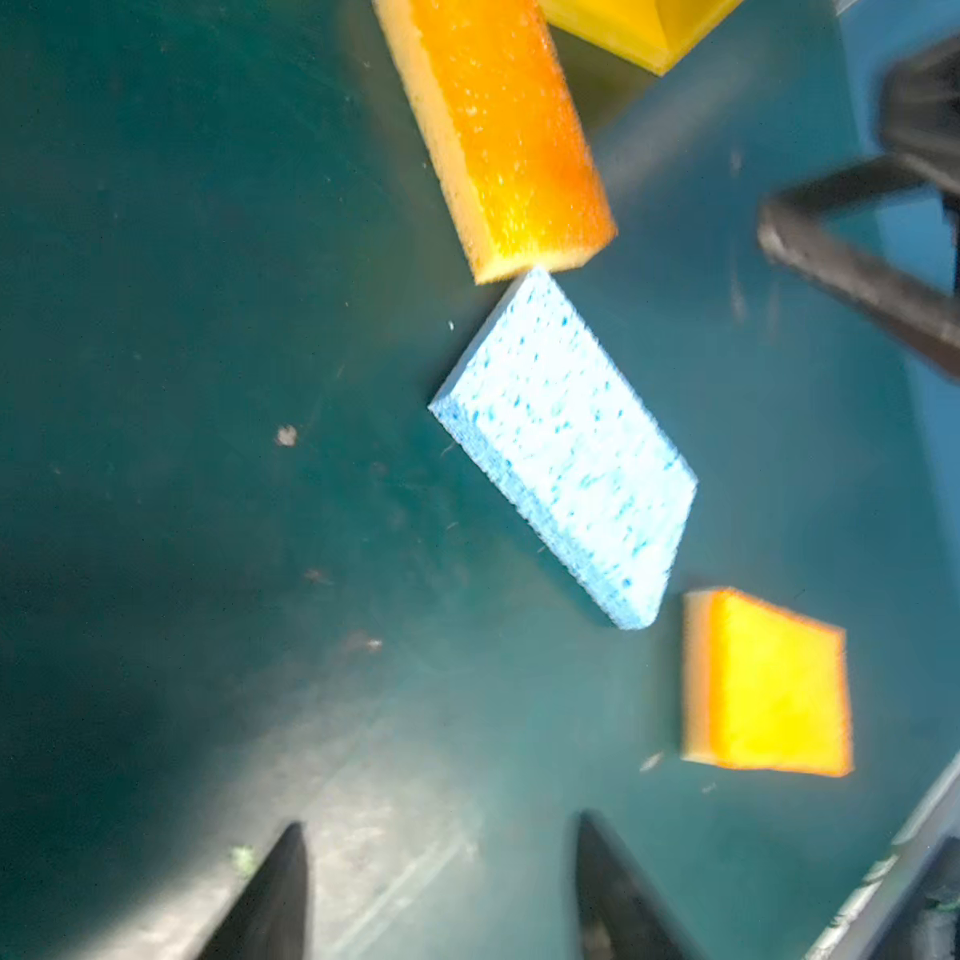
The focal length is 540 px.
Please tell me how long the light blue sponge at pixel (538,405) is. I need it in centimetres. roughly 11.9 cm
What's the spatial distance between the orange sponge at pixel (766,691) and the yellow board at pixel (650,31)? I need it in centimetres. roughly 31.7 cm
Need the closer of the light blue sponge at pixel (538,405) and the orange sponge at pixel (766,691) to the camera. the light blue sponge
